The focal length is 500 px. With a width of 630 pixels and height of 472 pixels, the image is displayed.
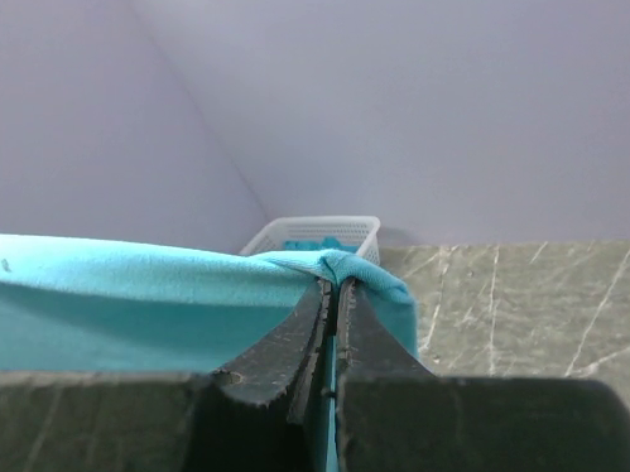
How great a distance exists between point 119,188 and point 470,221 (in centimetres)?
68.8

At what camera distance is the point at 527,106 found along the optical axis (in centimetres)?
74.0

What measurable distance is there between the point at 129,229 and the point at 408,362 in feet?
3.291

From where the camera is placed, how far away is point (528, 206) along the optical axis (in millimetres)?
861

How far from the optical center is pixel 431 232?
3.372ft

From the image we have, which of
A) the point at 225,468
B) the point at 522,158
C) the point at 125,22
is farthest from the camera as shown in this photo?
the point at 125,22

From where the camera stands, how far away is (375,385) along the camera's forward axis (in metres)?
0.033

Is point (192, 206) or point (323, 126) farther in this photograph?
point (192, 206)

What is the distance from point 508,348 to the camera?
29.53 inches

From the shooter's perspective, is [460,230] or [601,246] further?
[460,230]

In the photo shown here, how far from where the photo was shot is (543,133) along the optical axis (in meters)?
0.755

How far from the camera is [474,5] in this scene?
681 mm

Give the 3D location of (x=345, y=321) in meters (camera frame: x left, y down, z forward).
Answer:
(-0.006, 0.018, 0.103)

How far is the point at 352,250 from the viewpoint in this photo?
106.5 cm

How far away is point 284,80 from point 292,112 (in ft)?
0.233

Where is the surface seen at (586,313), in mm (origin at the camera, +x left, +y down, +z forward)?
(-417, 120, 730)

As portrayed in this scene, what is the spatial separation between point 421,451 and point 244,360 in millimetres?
58

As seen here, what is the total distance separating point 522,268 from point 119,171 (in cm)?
78.6

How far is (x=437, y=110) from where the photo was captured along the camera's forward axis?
32.48 inches

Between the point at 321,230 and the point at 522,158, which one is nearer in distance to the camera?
the point at 522,158

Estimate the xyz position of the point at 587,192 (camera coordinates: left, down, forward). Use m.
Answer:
(-0.452, -0.072, 0.785)

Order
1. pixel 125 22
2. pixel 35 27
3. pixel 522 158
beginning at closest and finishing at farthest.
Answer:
pixel 522 158
pixel 35 27
pixel 125 22

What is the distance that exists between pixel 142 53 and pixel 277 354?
1088mm
